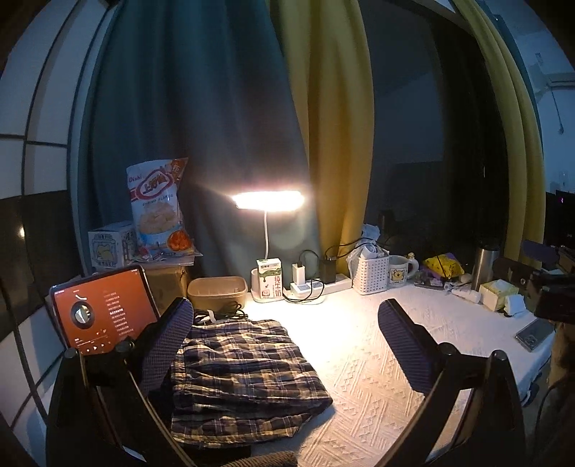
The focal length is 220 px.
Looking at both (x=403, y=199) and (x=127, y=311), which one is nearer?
(x=127, y=311)

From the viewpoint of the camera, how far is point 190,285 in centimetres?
58.1

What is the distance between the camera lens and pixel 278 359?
1.127 feet

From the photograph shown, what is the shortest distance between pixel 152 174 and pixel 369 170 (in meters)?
0.619

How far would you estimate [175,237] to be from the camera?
21.46 inches

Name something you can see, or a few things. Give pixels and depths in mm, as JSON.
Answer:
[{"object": "red-screened tablet", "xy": [104, 313], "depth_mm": 320}, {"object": "power strip", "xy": [316, 286], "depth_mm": 651}, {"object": "navy-and-cream plaid cotton pants", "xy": [237, 374], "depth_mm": 291}, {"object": "lit white desk lamp", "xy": [268, 201], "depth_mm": 518}, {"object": "milk carton", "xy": [270, 284], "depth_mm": 612}, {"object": "white textured tablecloth", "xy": [359, 377], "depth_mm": 323}]

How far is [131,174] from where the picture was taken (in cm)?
52.1

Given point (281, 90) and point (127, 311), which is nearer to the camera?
point (127, 311)

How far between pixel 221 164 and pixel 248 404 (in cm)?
53.8

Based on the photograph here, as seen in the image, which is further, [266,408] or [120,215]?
[120,215]

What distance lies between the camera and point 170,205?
534 millimetres

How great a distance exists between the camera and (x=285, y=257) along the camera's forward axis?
0.661m

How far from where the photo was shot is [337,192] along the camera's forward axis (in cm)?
62.0

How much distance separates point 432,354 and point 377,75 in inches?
46.39

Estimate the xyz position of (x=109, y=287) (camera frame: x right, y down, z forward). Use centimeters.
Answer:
(-37.2, 10.6, 34.8)

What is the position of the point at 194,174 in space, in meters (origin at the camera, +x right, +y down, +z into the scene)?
(-0.254, -0.177, 0.565)

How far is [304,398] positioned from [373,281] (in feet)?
1.439

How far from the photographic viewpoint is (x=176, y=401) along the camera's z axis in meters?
0.223
